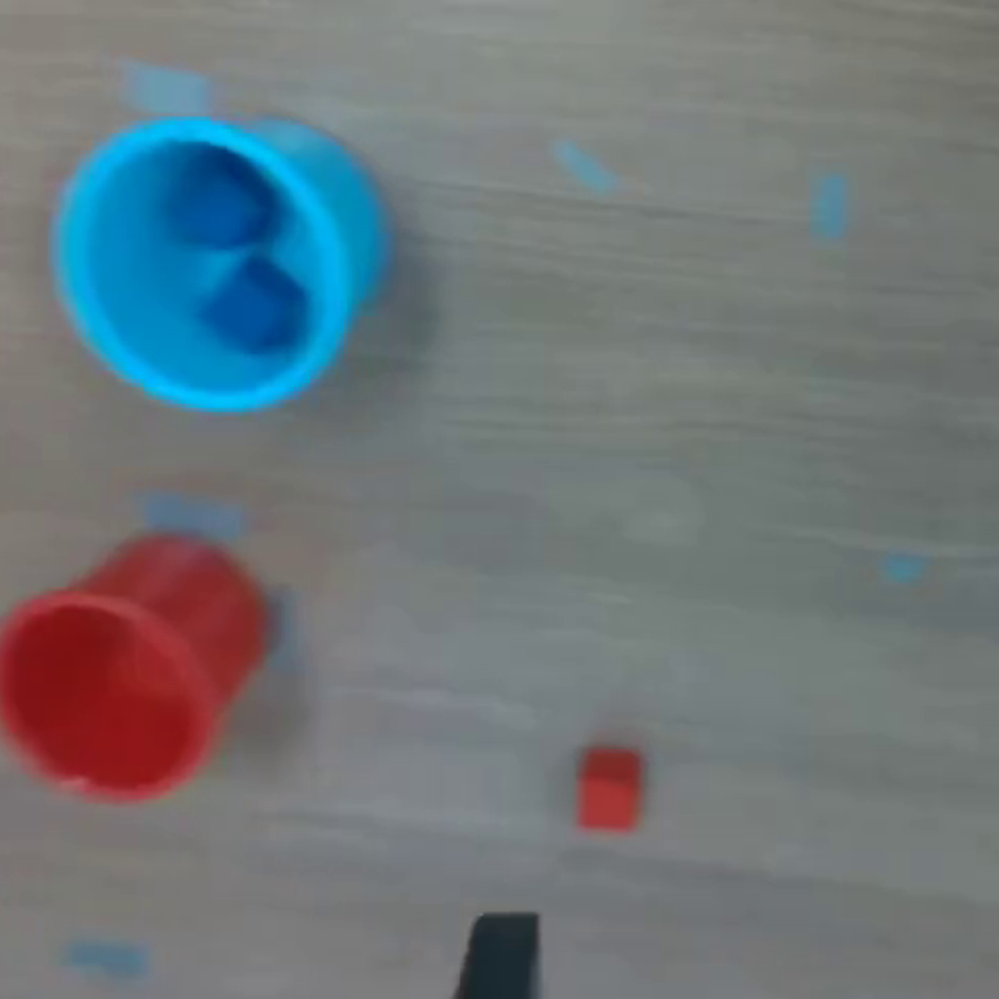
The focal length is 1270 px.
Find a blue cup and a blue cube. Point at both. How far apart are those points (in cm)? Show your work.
Blue cup: pixel (140, 286), depth ≈ 47.1 cm
Blue cube: pixel (257, 306), depth ≈ 48.2 cm
Offset in the image plane ≈ 3.9 cm
Depth offset = 48.2 − 47.1 = 1.1 cm
Total distance = √(offset in the image plane² + depth offset²) = √(3.9² + 1.1²) = 4.1 cm
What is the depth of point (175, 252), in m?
0.492
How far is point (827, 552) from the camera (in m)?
0.524
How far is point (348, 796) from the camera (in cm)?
59.9
